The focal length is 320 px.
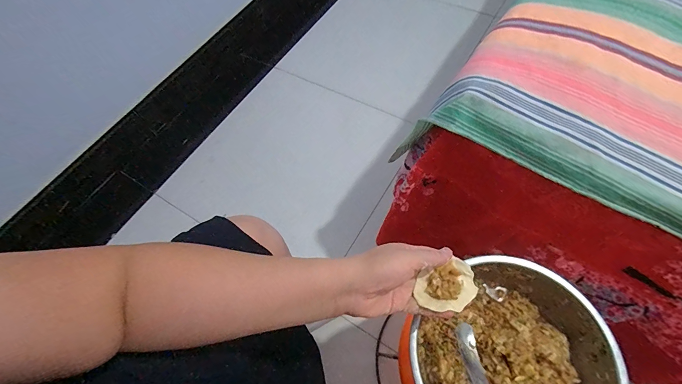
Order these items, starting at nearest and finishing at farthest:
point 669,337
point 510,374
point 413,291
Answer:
point 413,291 → point 510,374 → point 669,337

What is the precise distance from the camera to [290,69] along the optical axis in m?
1.119

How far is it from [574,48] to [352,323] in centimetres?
65.3

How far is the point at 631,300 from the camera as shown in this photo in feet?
1.561

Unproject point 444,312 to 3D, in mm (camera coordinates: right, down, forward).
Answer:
(106, 124, 331)

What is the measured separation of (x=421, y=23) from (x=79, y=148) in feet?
3.632

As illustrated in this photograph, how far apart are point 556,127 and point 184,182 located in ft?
3.059

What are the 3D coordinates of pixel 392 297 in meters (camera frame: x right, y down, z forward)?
(0.053, 0.110, 0.336)

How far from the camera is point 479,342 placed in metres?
0.420

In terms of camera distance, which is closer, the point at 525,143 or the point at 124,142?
the point at 525,143

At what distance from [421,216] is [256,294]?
376 millimetres

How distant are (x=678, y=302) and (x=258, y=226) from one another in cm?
56.8

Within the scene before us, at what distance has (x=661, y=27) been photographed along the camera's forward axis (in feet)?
1.384

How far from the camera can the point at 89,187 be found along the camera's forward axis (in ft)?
3.153

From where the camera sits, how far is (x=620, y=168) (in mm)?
359

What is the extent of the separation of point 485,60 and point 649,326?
47.7cm

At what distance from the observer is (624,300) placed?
48.2 centimetres

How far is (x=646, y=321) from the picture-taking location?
493 mm

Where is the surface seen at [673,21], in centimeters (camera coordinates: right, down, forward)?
(43.5, -22.3, 42.3)

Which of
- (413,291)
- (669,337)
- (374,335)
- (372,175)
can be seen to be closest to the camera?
(413,291)

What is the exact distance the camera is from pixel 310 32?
3.947 feet

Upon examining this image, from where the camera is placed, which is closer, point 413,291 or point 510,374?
point 413,291

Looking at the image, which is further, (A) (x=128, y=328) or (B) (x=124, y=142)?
(B) (x=124, y=142)
